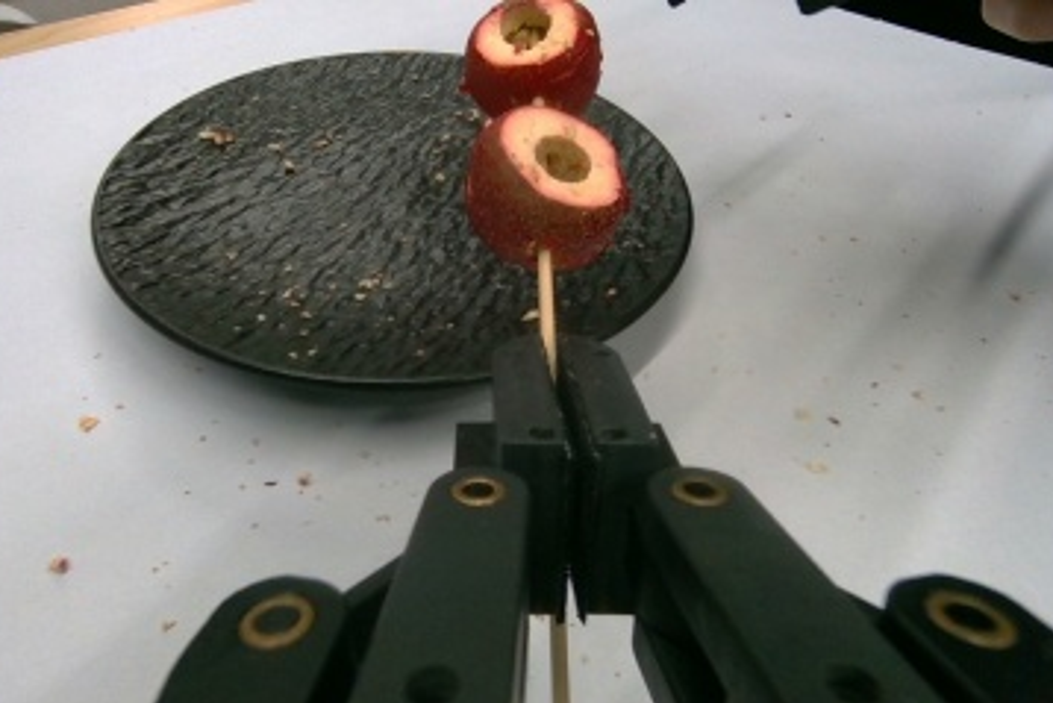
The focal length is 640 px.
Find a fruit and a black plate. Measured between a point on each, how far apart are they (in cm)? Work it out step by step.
Fruit: pixel (533, 51), depth ≈ 11.9 cm
Black plate: pixel (292, 251), depth ≈ 21.7 cm
Difference across the image ≈ 7.8 cm
Depth difference = 21.7 − 11.9 = 9.8 cm
Distance = √(difference across the image² + depth difference²) = √(7.8² + 9.8²) = 12.5 cm
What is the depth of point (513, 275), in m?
0.214
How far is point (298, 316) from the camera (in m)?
0.190
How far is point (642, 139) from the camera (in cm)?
25.8
